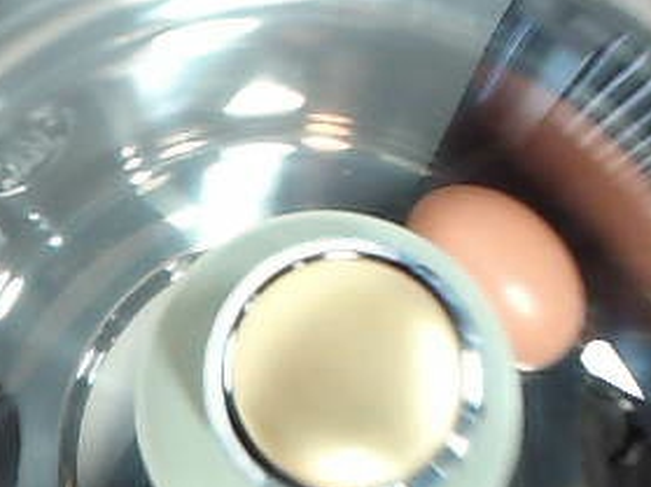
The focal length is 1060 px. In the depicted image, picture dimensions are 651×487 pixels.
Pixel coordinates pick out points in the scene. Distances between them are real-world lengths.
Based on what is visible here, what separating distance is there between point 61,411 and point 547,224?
15.1cm

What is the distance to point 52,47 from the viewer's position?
0.248 metres

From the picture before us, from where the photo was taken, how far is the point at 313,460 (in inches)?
6.77

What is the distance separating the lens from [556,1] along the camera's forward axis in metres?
0.256

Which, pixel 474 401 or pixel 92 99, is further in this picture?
pixel 92 99

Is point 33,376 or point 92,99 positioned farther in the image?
point 33,376

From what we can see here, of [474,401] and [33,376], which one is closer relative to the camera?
[474,401]

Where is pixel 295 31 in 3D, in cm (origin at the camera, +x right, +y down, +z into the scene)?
(-0.8, -5.4, 26.7)

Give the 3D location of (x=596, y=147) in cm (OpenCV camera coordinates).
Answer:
(6.8, -2.4, 26.8)

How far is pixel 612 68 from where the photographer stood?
0.257m

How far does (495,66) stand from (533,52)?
1.0 cm

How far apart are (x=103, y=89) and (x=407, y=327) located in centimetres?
11.8

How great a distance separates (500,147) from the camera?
0.287 metres

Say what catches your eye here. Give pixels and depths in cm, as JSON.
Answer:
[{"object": "knob", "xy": [341, 397], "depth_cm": 17.5}, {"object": "reddish-brown egg", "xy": [505, 266], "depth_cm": 29.1}]

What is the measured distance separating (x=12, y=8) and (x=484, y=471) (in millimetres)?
150

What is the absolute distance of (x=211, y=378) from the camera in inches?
6.88

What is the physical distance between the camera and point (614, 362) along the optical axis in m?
0.299

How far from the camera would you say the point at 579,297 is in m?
0.301
